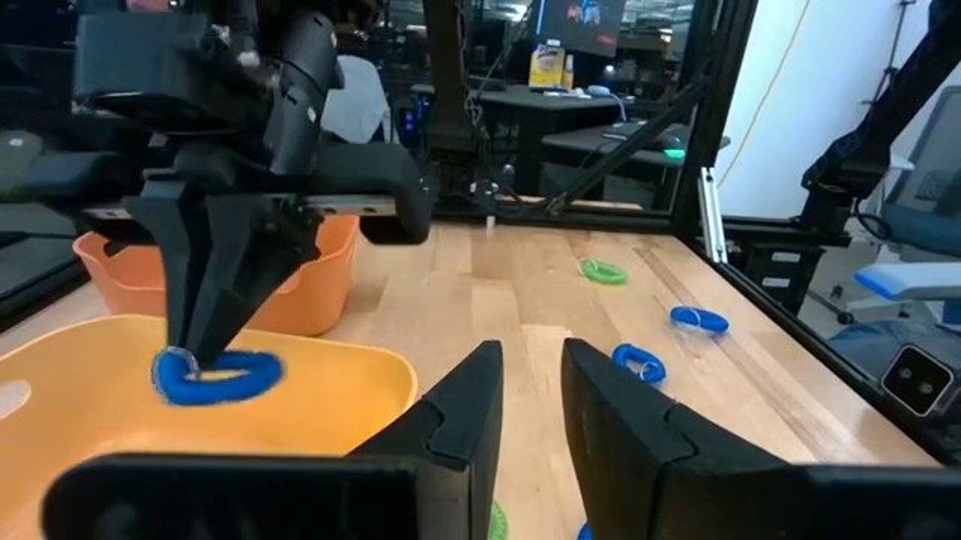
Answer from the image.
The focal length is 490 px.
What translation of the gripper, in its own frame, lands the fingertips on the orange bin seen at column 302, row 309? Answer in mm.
Using the gripper's own axes, the move from the fingertips to the orange bin seen at column 302, row 309 is 162 millimeters to the left, 109 millimeters down and 270 millimeters forward.
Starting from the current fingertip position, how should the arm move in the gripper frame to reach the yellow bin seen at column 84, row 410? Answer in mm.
Relative to the gripper's fingertips, the yellow bin seen at column 84, row 410 is positioned 239 millimeters to the left, 111 millimeters down and 134 millimeters forward.
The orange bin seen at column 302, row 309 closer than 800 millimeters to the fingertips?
yes
